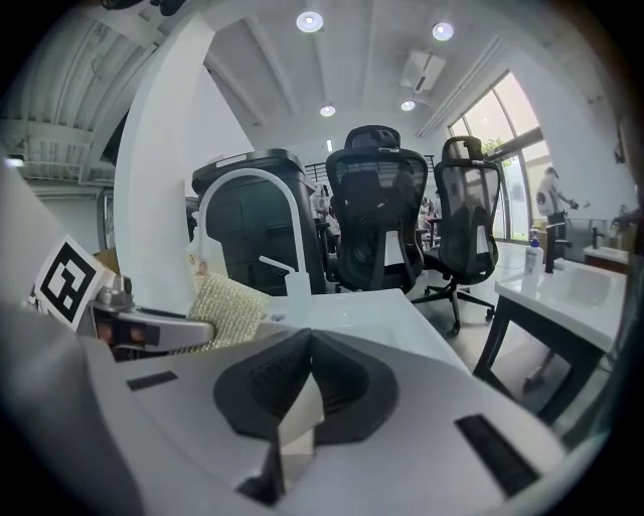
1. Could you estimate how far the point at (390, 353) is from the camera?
68mm
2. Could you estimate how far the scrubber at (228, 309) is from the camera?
165mm
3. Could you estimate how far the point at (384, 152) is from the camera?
536mm
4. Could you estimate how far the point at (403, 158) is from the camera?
561mm
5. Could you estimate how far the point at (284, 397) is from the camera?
75mm
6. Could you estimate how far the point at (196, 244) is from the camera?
344mm
